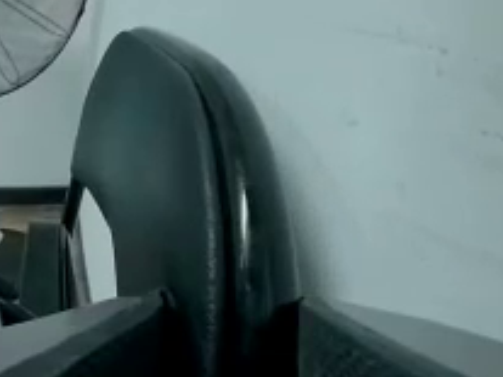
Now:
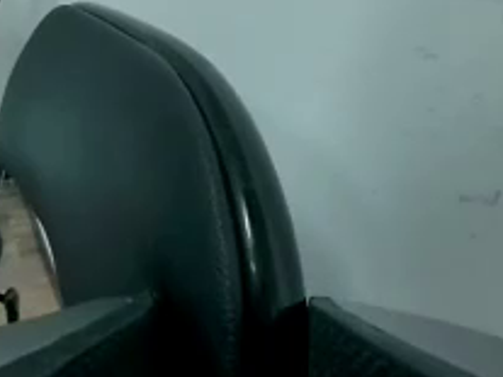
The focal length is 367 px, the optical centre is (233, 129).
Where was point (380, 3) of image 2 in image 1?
[309, 46]
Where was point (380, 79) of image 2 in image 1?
[305, 138]
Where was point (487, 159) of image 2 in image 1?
[412, 258]
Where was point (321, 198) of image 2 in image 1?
hidden
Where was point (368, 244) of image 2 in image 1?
hidden
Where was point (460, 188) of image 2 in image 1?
[380, 291]
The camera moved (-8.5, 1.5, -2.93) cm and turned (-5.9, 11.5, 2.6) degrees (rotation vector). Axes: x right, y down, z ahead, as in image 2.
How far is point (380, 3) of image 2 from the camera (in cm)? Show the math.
Same point in image 1: (309, 46)
Lens distortion: too large to triangulate
Estimated depth ≈ 19.8 cm
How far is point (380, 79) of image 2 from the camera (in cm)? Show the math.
Same point in image 1: (305, 138)
Lens distortion: too large to triangulate
Estimated depth ≈ 20.1 cm
